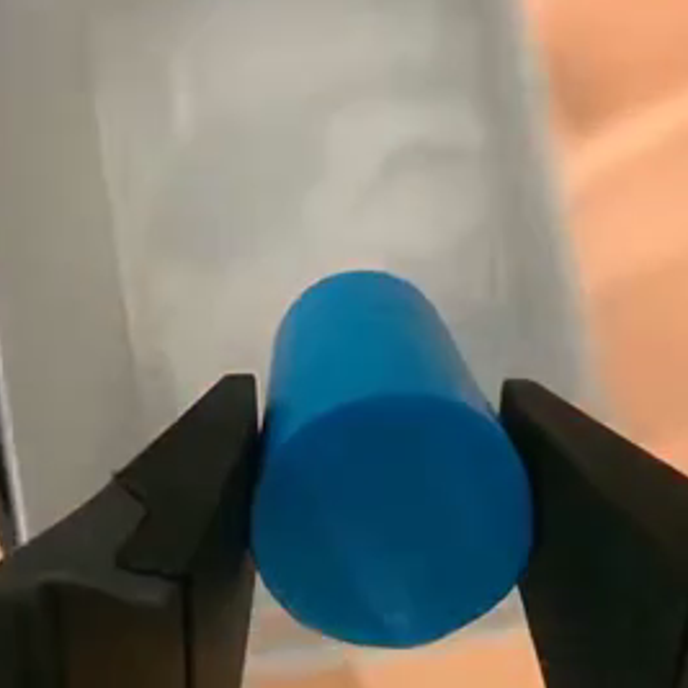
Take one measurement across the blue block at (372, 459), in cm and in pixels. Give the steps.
Actual size ~ 2.7 cm
Edge pixels: (263, 446), (527, 478)
Apparent size = sqrt((527 - 263)**2 + (478 - 446)**2) = 266 px
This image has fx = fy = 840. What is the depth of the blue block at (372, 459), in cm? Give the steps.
Depth = focal length * actual size / apparent size = 840 * 2.7 / 266 = 8.5 cm
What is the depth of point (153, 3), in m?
0.280
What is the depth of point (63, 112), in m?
0.263
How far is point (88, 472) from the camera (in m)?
0.238
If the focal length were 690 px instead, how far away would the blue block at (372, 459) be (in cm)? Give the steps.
Depth = focal length * actual size / apparent size = 690 * 2.7 / 266 = 7.0 cm
